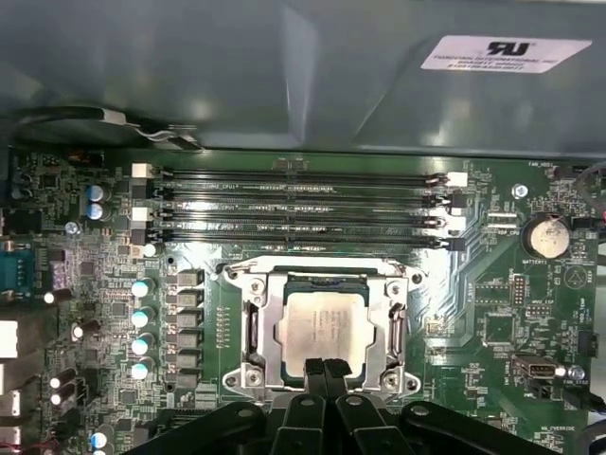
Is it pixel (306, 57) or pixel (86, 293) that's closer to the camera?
Weighing pixel (306, 57) against pixel (86, 293) for camera distance, the nearer is pixel (306, 57).

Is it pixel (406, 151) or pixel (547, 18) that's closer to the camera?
Weighing pixel (406, 151) against pixel (547, 18) for camera distance, the nearer is pixel (547, 18).

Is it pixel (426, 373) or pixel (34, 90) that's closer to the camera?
Weighing pixel (426, 373) against pixel (34, 90) for camera distance, the nearer is pixel (34, 90).

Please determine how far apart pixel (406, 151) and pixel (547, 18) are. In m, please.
The actual distance between pixel (406, 151) and pixel (547, 18) is close to 0.119 m.

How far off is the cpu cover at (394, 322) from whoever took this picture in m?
The image puts the cpu cover at (394, 322) at a depth of 0.188 m.

